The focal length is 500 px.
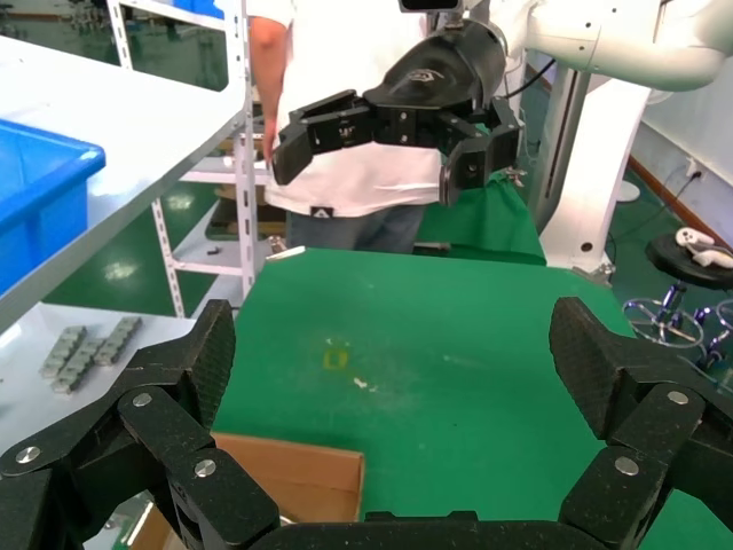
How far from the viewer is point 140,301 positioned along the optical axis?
2113 mm

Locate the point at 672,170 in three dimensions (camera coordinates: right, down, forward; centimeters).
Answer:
(192.9, -66.0, 316.3)

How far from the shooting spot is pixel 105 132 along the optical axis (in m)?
0.547

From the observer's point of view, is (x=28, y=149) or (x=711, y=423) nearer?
(x=711, y=423)

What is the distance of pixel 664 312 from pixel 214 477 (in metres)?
2.310

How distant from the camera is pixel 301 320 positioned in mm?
740

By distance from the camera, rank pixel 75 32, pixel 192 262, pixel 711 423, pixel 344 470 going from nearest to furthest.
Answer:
pixel 711 423 → pixel 344 470 → pixel 192 262 → pixel 75 32

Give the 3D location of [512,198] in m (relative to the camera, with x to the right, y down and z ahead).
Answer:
(0.385, -0.201, 1.326)

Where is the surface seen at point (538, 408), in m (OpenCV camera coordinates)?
(0.213, 0.165, 0.616)

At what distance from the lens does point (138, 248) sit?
2467 mm

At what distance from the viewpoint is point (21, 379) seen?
2.520 ft

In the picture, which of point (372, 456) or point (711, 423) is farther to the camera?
point (372, 456)

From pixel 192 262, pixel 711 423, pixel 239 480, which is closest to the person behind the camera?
pixel 239 480

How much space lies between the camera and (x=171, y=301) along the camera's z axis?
2126mm

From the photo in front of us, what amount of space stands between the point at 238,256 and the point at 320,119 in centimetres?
149.1

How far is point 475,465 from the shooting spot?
1.782ft

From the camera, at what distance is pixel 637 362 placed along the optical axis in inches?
4.84

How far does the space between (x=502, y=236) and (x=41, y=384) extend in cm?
108.5

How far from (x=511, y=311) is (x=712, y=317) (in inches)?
76.86

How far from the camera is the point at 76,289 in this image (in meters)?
2.159

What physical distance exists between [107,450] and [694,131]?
364.9cm

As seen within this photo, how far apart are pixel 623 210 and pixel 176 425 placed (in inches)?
138.56
